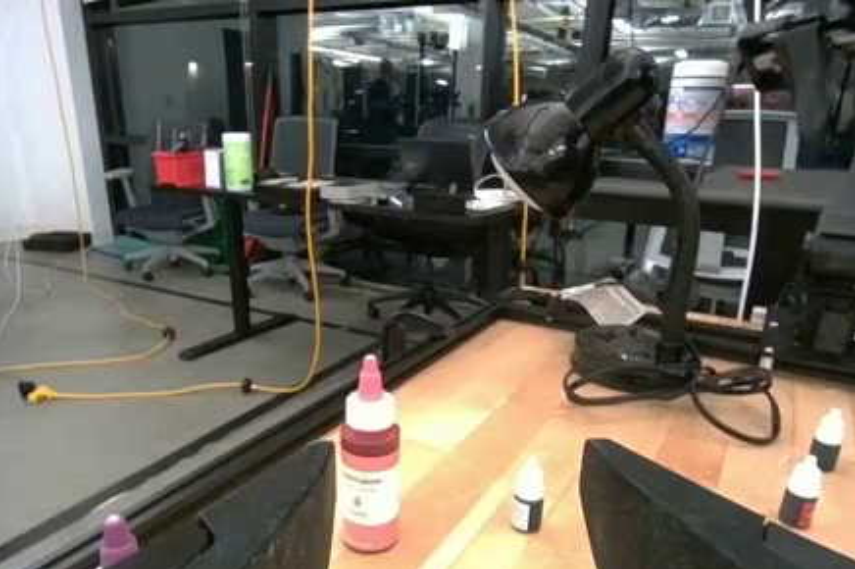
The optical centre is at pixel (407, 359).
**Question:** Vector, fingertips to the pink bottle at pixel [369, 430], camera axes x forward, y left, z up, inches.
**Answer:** (9.6, 1.2, -0.8)

